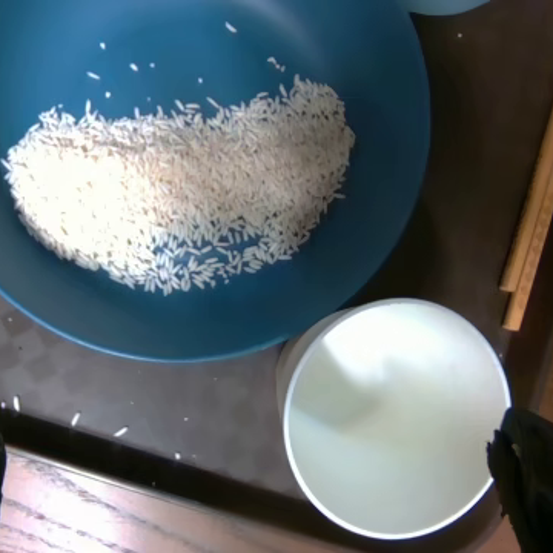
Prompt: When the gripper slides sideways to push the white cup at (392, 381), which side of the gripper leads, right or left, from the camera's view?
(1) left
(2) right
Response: (2)

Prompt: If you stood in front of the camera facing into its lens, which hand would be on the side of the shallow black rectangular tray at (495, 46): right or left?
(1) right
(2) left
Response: (2)

